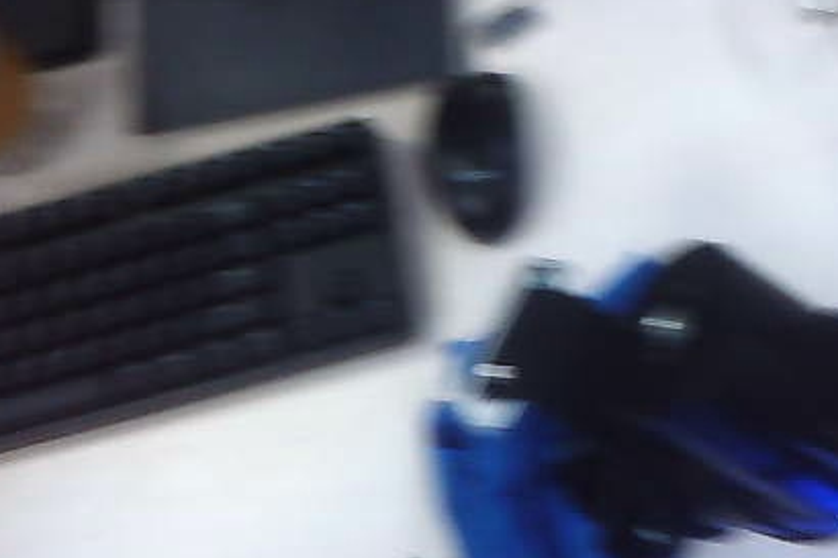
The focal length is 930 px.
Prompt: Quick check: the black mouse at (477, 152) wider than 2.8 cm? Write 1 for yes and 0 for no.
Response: 1

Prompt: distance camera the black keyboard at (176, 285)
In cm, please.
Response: About 52.1 cm.

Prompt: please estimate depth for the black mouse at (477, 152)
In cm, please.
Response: About 52.4 cm.

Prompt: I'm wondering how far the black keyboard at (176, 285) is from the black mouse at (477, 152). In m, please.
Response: About 0.184 m.

